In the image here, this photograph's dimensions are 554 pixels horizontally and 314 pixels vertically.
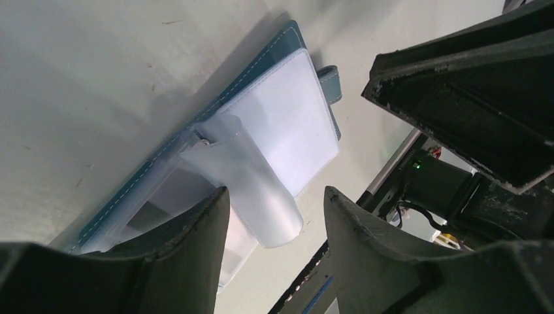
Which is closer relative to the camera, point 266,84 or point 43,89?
point 43,89

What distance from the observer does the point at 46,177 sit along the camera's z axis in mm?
104

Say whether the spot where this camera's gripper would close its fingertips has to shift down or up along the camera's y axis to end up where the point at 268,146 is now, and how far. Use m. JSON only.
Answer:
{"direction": "up", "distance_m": 0.025}

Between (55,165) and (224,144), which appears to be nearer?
(55,165)

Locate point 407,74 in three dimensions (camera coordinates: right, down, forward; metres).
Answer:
(0.059, -0.038, 0.128)

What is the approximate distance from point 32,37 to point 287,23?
10.7 centimetres

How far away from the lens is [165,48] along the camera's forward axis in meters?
0.113

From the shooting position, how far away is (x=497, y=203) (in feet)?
0.893

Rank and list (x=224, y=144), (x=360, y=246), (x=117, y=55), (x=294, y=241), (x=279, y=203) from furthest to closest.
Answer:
(x=294, y=241), (x=279, y=203), (x=224, y=144), (x=117, y=55), (x=360, y=246)

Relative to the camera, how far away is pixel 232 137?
0.136 meters

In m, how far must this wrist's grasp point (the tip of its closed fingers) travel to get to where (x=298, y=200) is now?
0.082

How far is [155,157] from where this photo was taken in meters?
0.130

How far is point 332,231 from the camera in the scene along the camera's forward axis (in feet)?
0.399

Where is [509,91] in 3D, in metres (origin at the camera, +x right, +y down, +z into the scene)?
(0.095, -0.027, 0.115)

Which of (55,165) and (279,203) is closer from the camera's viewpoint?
(55,165)

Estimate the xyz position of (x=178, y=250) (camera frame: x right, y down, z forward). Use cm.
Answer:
(-2.6, 2.4, 7.3)

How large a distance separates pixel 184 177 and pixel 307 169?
0.088 metres

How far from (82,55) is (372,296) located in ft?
0.388

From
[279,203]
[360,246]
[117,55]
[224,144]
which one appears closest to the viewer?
[360,246]

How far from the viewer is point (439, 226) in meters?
0.326

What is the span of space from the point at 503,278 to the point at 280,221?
0.138 m

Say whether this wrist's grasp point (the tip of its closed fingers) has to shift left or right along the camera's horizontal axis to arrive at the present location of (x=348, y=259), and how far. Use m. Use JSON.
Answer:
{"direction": "right", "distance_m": 0.025}

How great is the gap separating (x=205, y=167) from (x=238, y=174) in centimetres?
1.7

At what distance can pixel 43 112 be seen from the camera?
0.096m

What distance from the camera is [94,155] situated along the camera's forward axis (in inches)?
4.41

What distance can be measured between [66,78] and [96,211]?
0.057 metres

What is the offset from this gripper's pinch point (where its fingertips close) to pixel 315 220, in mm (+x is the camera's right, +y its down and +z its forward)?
(36, 40, 112)
